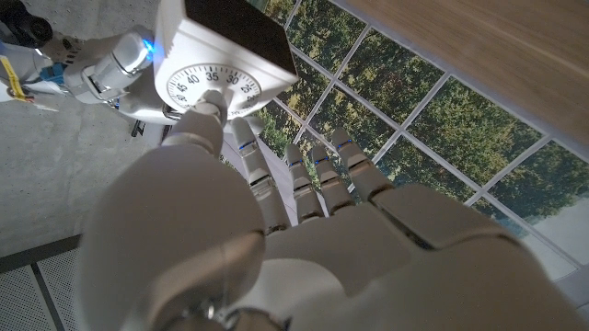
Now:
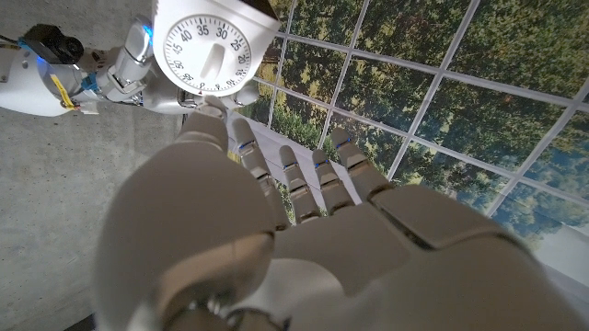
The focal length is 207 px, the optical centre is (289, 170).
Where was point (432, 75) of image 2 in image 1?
[393, 130]
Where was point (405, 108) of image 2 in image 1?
[365, 150]
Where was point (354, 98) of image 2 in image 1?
[327, 124]
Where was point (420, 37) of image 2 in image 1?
[393, 93]
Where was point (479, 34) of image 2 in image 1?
[435, 110]
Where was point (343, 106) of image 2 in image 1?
[316, 127]
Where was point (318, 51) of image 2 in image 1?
[306, 67]
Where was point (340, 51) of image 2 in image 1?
[325, 76]
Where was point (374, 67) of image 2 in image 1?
[350, 103]
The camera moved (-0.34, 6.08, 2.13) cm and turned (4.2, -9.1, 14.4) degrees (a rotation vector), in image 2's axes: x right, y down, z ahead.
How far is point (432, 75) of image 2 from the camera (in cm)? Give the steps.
In image 1: (393, 130)
Lens distortion: small, but non-square pixels can throw off triangulation
Depth by eye ≈ 43.3 cm
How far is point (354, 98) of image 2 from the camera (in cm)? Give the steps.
In image 1: (327, 124)
Lens distortion: small, but non-square pixels can throw off triangulation
Depth by eye ≈ 52.8 cm
